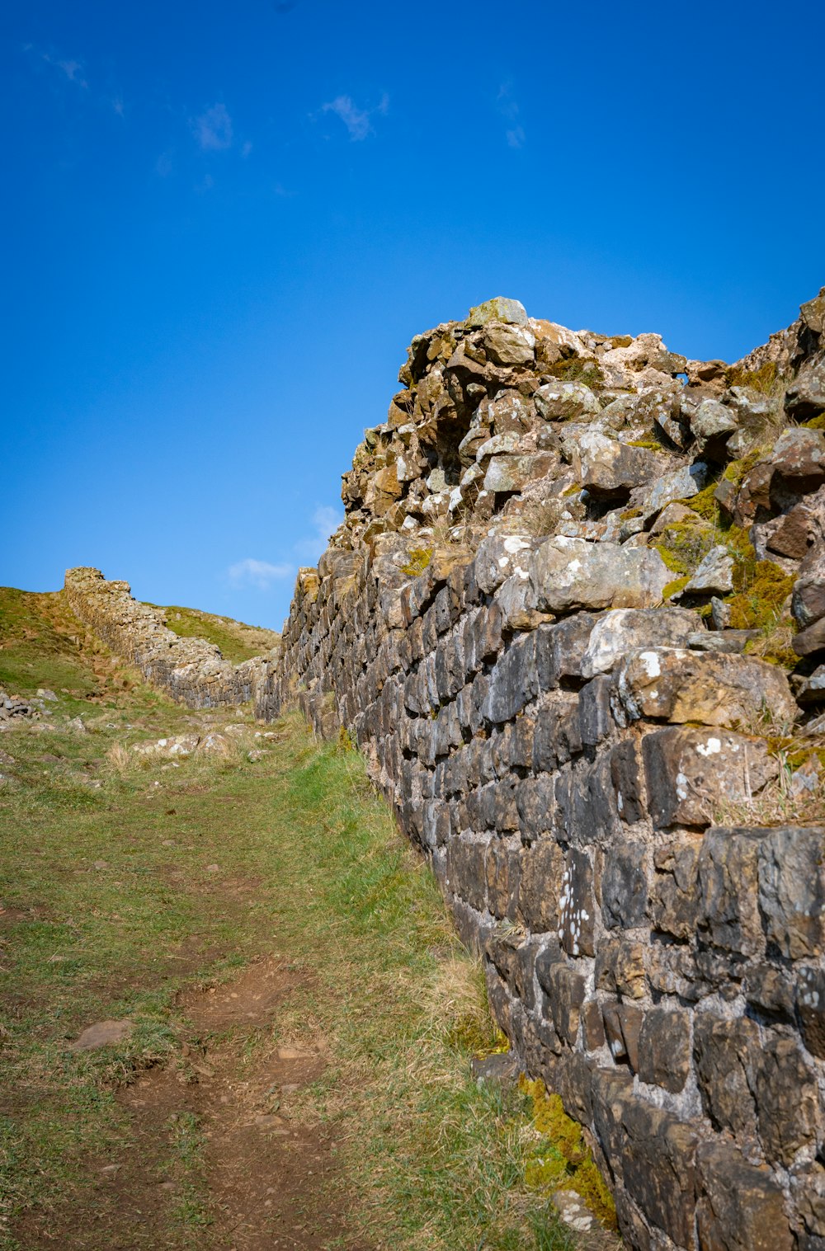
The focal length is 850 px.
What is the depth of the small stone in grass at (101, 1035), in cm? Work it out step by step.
Opposite edges: (72, 1044), (132, 1028)
Real size ≈ 38.6 cm
Size in the image = √((132 − 72)² + (1044 − 1028)²) = 62 px
Depth = focal length × real size / size in the image = 850 × 38.6 / 62 = 529.2 cm
